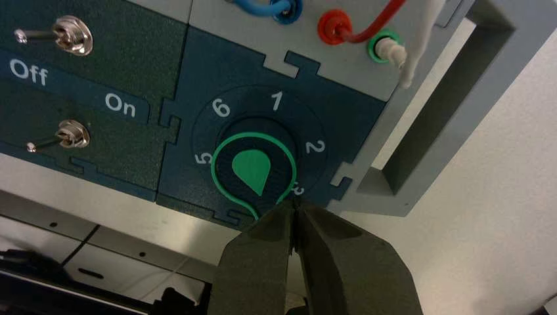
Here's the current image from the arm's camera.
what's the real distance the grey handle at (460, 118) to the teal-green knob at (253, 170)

About 102 mm apart.

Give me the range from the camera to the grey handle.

Close to 133 mm.

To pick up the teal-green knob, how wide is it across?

About 40 mm, judging by the image.

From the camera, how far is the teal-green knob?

The camera is 131 mm from the teal-green knob.

